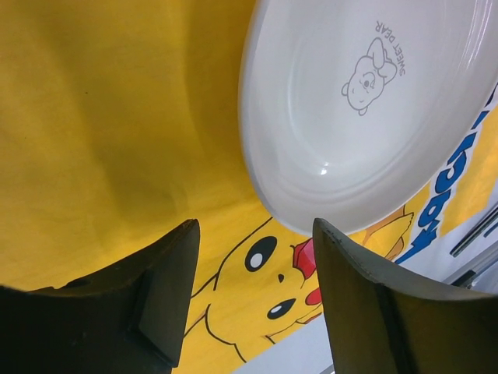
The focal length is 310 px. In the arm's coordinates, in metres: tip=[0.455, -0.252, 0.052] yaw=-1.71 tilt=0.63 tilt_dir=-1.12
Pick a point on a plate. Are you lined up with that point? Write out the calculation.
Plate: at (363, 93)
Going straight down, the gripper lands at: (228, 198)
Error right in the image: about 0.088 m
Error up in the image: about 0.048 m
Image right, in the arm's axes = (cos(yaw), sin(yaw)) = (cos(-1.71), sin(-1.71)) = (-0.139, -0.990)
Image up, in the arm's axes = (-sin(yaw), cos(yaw)) = (0.990, -0.139)
Move = error right * image right + error up * image up = 0.088 * (-0.139, -0.990) + 0.048 * (0.990, -0.139) = (0.035, -0.094) m
Goal = tip + move = (0.455, -0.252) + (0.035, -0.094) = (0.490, -0.346) m
Distance to move = sqrt(0.035^2 + (-0.094)^2) = 0.100 m
Lined up (within 0.02 m)? 0.100 >= 0.02, so no
